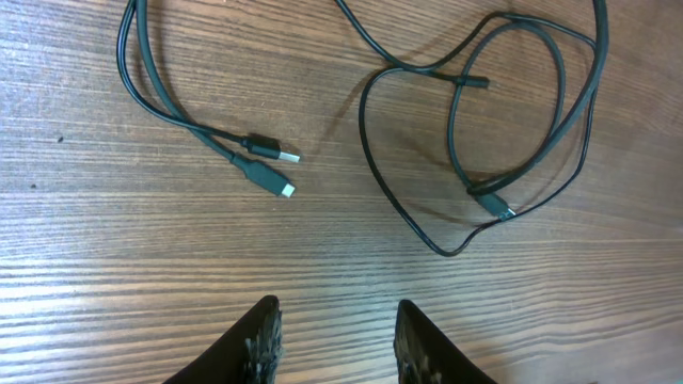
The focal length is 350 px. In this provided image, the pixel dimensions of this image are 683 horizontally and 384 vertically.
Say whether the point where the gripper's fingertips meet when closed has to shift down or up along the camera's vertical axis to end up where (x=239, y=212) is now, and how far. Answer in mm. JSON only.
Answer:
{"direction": "up", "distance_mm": 22}

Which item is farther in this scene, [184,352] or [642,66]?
[642,66]

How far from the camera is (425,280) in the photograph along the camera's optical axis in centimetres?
28.0

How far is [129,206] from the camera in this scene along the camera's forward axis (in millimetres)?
179

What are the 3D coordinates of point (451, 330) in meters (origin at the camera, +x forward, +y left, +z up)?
(0.314, -0.100, -0.125)

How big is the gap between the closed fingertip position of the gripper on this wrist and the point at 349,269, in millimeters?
153

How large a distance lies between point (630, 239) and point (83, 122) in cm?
50.9

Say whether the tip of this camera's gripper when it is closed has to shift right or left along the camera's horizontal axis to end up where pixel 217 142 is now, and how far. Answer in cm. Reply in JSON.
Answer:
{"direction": "left", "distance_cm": 6.6}

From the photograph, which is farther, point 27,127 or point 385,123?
point 385,123

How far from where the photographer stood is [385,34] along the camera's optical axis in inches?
8.06

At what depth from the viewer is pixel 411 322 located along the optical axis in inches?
3.06

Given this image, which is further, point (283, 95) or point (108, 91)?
point (283, 95)

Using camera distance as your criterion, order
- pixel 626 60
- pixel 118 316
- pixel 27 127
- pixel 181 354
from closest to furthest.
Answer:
pixel 27 127
pixel 118 316
pixel 181 354
pixel 626 60

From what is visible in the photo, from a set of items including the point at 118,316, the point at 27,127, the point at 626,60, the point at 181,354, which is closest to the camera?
the point at 27,127

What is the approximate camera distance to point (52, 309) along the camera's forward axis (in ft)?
0.590

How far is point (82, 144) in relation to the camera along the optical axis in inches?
6.42

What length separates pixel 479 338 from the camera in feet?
1.097

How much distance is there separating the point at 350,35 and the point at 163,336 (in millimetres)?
210

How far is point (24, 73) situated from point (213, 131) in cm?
8.0

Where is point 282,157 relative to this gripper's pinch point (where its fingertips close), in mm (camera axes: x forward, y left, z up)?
(106, 34, 54)

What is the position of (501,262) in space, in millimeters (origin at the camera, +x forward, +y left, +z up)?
(311, -143, -63)

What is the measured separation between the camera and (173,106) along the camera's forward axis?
0.171 metres

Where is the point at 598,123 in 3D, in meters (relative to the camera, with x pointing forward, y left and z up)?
(0.305, -0.228, 0.062)

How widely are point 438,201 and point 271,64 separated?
15.2 cm

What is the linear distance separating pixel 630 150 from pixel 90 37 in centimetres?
43.7

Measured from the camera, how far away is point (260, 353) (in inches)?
2.91

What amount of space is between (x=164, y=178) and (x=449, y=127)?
18.2 centimetres
